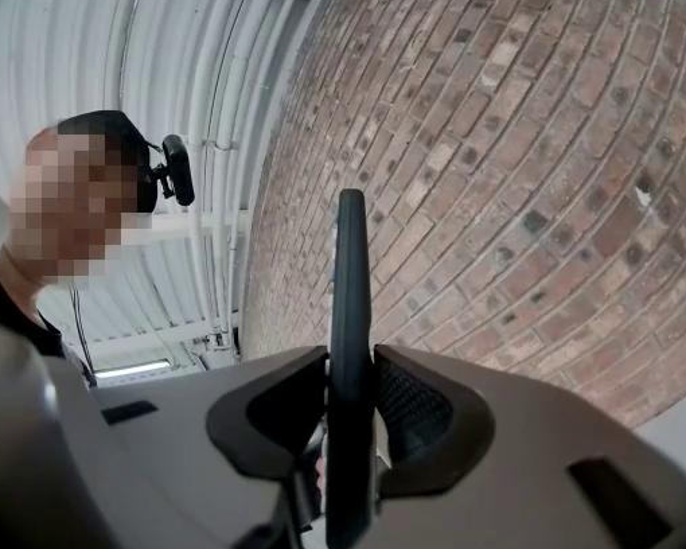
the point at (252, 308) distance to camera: 193 centimeters.
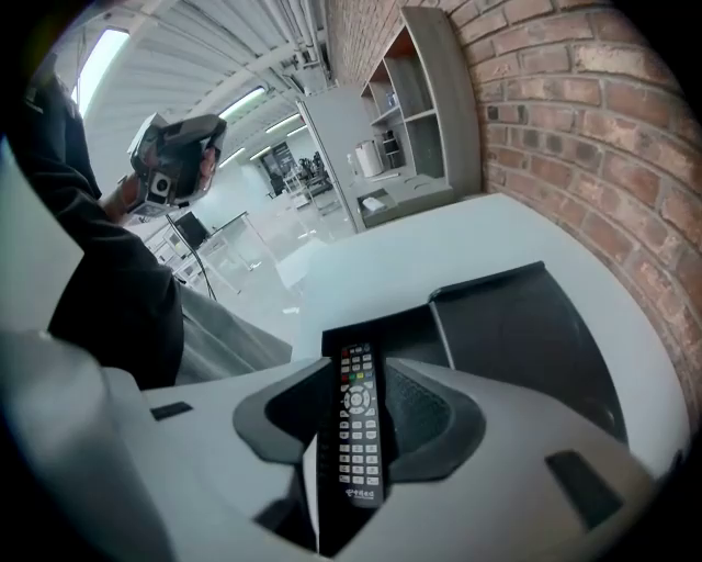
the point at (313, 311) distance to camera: 31 centimeters.
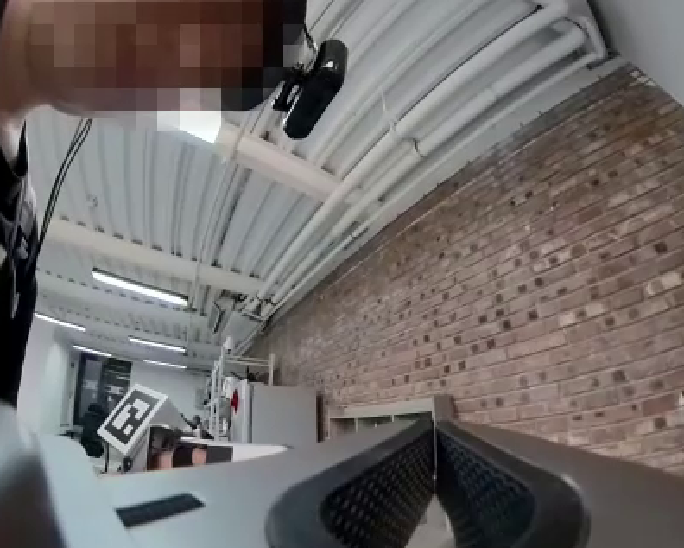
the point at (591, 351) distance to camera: 54 centimeters.
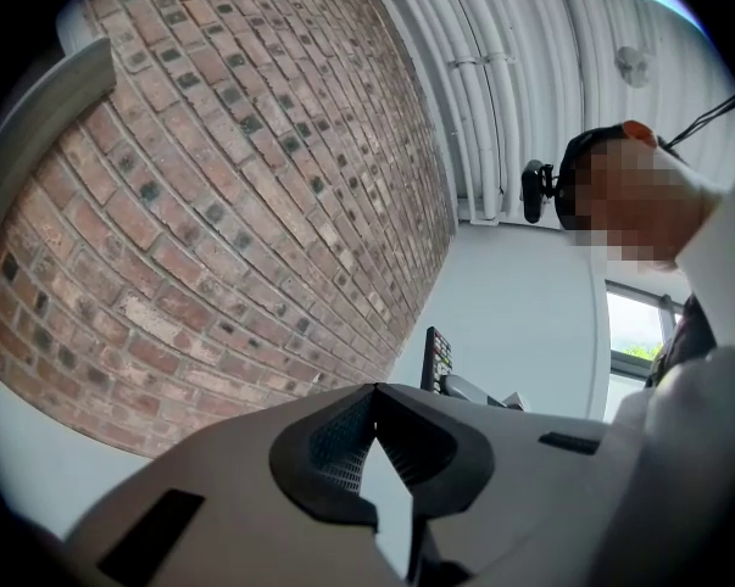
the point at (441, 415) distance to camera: 7 centimeters.
